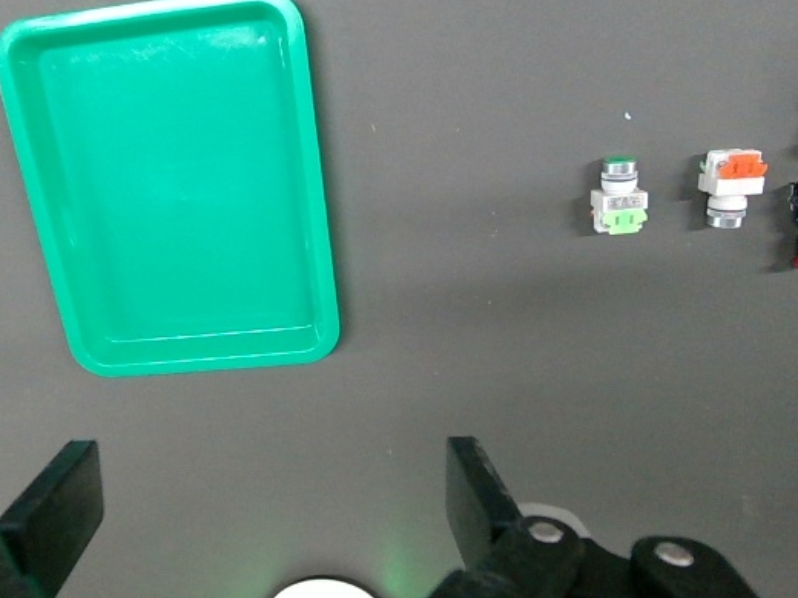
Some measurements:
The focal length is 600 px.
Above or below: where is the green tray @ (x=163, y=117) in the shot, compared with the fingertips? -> above
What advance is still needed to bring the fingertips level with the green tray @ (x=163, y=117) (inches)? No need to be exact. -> 15
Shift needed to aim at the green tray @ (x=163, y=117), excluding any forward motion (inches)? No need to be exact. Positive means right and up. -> [-5, 6]
